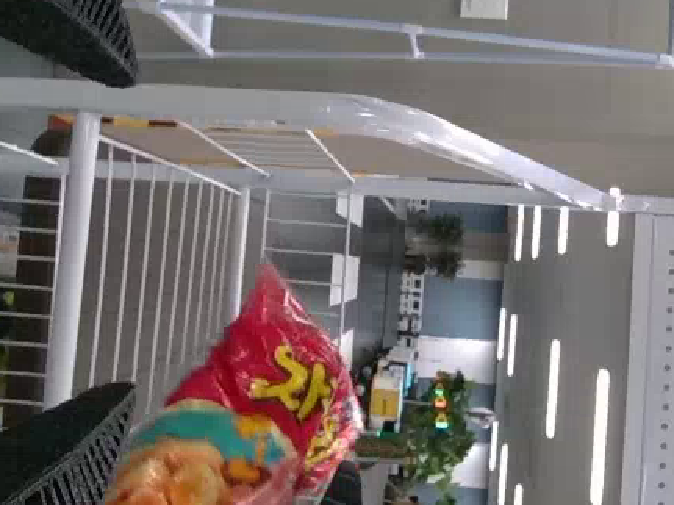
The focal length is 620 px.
please estimate depth for the surface at (x=638, y=88) -> 145.8 cm
whats closer to the camera the surface at (x=24, y=61) or the surface at (x=404, y=125) -> the surface at (x=404, y=125)
What distance separates the surface at (x=68, y=340) from the camera? -> 31.9 cm
What's the camera depth reading for the surface at (x=82, y=94)? -> 30.4 cm
How far is the surface at (x=645, y=488) from where the picture was taken? -> 49.5 cm
